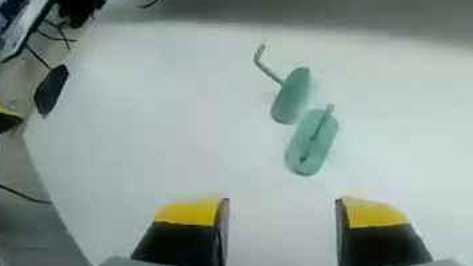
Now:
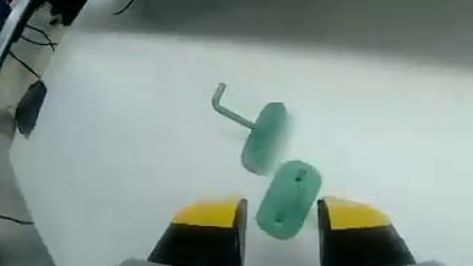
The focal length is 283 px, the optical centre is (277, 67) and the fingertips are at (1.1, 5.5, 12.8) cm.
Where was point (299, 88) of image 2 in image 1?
[323, 63]
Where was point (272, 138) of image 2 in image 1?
[299, 94]
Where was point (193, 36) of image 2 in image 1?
[223, 22]
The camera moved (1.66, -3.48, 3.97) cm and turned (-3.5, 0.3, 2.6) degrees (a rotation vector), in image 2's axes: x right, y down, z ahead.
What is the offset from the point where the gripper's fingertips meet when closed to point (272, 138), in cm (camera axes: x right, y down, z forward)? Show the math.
Same point in image 1: (299, 94)
Lens distortion: small
Corrected for the turn = (299, 94) rotated by (3.5, -0.3, -2.6) degrees = (298, 76)
Parallax in y = 76 - 138 = -62 px
Pixels from centre = 76 - 67 = 9 px
Depth = (focal length × move down - pixels from centre × move ahead) / parallax = (283 × (-3.48) - 9 × 3.97) / (-62) = (-984.84 - 35.73) / (-62) = -1020.57 / (-62) = 16.5 cm
Right of the camera ≈ -0.3 cm
Down from the camera ≈ 4.3 cm
Offset = (right, down, depth) - fingertips = (-0.3, 4.3, 16.5) - (1.1, 5.5, 12.8) = (-1.4, -1.2, 3.7) cm
Between the fingers? no
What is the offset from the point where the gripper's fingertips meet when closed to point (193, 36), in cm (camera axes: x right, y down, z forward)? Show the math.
Same point in image 1: (223, 22)
Lens distortion: small
Corrected for the turn = (223, 22) rotated by (3.5, -0.3, -2.6) degrees = (218, 7)
Parallax in y = 7 - 36 = -29 px
Pixels from centre = 7 - 67 = -60 px
Depth = (focal length × move down - pixels from centre × move ahead) / parallax = (283 × (-3.48) - (-60) × 3.97) / (-29) = (-984.84 - (-238.2)) / (-29) = -746.64 / (-29) = 25.7 cm
Right of the camera ≈ -7.9 cm
Down from the camera ≈ -2.9 cm
Offset = (right, down, depth) - fingertips = (-7.9, -2.9, 25.7) - (1.1, 5.5, 12.8) = (-9.0, -8.4, 12.9) cm
Between the fingers? no
